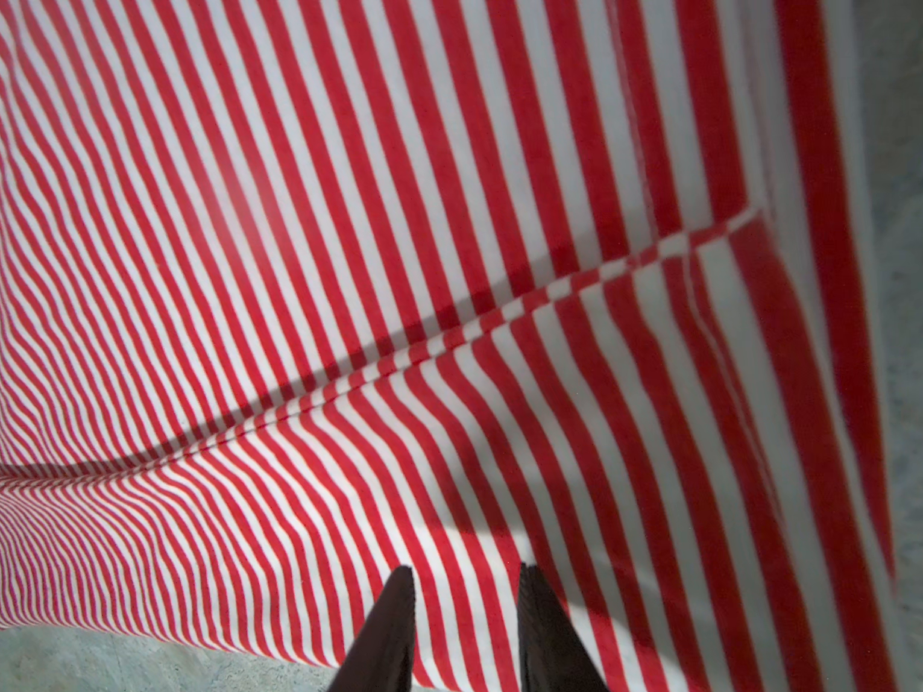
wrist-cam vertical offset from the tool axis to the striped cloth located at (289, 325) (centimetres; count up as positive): 4.6
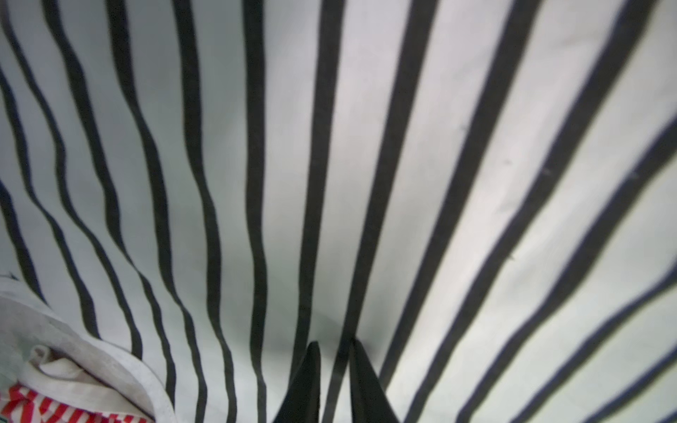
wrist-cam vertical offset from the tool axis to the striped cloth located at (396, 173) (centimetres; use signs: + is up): 6.8
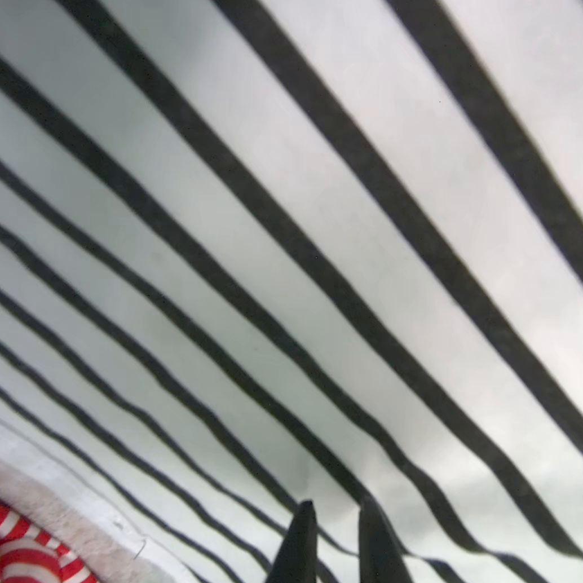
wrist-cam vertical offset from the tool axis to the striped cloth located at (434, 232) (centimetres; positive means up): 6.7
